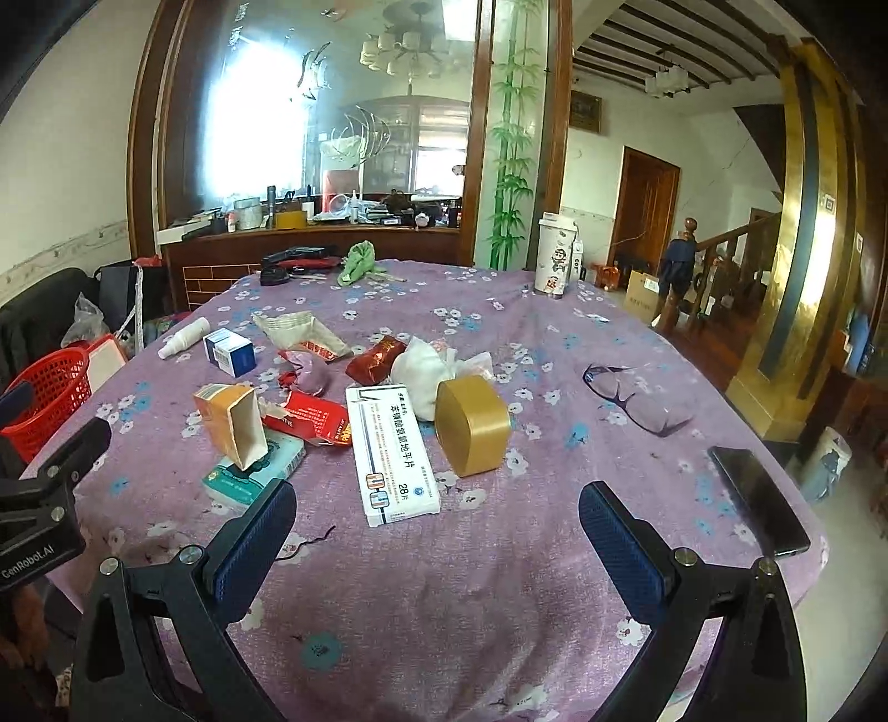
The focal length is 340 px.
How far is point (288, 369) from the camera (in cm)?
37.0
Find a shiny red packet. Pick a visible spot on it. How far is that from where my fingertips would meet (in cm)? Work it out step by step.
Where the fingertips would meet: at (440, 477), depth ≈ 12.9 cm
Shiny red packet: at (371, 367), depth ≈ 34.7 cm
Ahead = object depth - fingertip depth = 34.7 - 12.9 = 21.8 cm
Right of the fingertips ≈ -6.9 cm
Down from the fingertips ≈ -5.3 cm
Straight-line distance = √(ahead² + right² + down²) = √(21.8² + (-6.9)² + (-5.3)²) = 23.5 cm
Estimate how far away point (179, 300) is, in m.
1.109
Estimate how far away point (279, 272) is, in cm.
66.3
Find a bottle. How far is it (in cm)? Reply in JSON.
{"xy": [186, 337], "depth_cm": 38.8}
